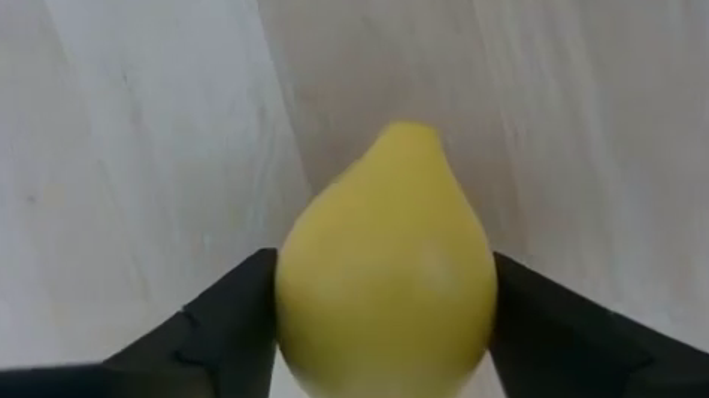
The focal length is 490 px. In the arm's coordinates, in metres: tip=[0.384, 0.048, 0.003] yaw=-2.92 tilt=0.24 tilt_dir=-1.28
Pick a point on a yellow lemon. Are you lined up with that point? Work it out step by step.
Yellow lemon: at (385, 272)
Where the gripper would land: (390, 278)
Error right in the image ≈ -0.003 m
Error up in the image ≈ 0.009 m
Image right, in the arm's axes = (cos(yaw), sin(yaw)) = (cos(-2.92), sin(-2.92)) = (-0.976, -0.220)
Image up, in the arm's axes = (-sin(yaw), cos(yaw)) = (0.220, -0.976)
Move = error right * image right + error up * image up = -0.003 * (-0.976, -0.220) + 0.009 * (0.220, -0.976) = (0.005, -0.008) m
New position = tip + move = (0.384, 0.048) + (0.005, -0.008) = (0.389, 0.040) m
Length of the move = sqrt(0.005^2 + (-0.008)^2) = 0.009 m
Lined up (within 0.02 m)? 0.009 < 0.02, so yes
